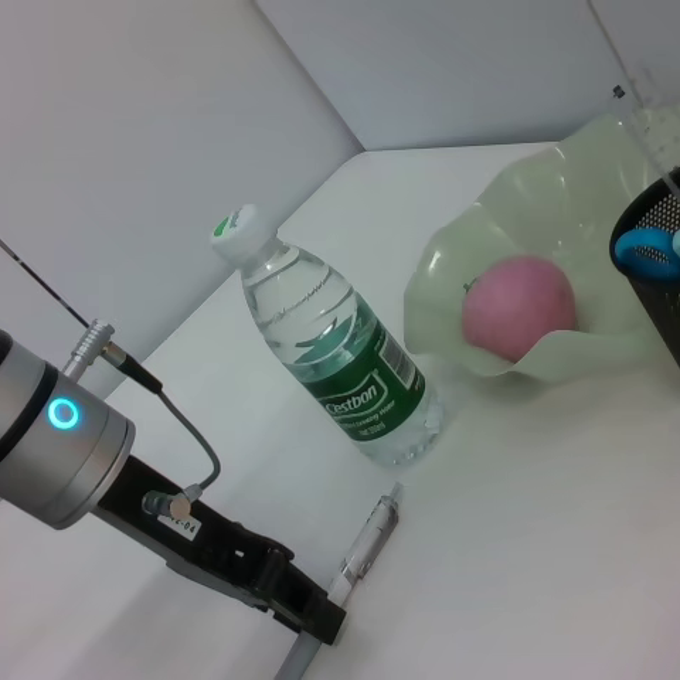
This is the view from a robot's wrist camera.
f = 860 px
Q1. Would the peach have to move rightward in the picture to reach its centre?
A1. no

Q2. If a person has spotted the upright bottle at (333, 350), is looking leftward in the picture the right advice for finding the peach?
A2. no

